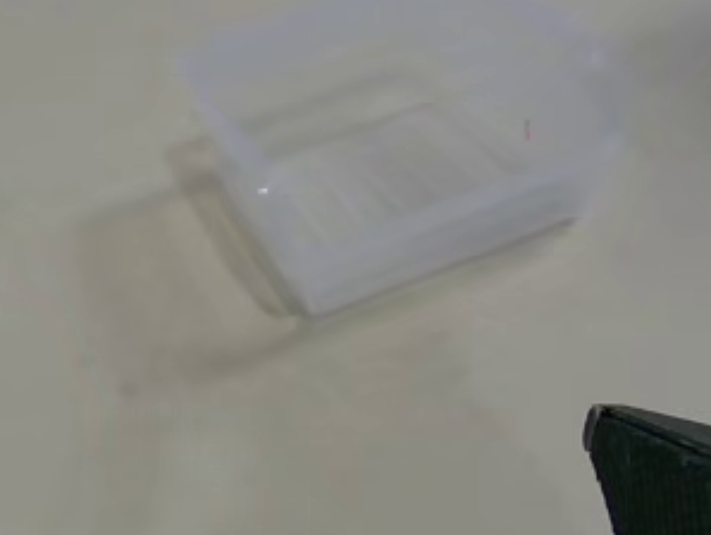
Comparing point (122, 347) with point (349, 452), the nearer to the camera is point (349, 452).
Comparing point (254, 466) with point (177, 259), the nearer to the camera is point (254, 466).
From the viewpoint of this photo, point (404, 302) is 10.8 inches away.
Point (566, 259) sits 11.1 inches from the camera.
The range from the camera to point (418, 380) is 9.9 inches.
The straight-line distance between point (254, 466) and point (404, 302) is 2.8 inches.
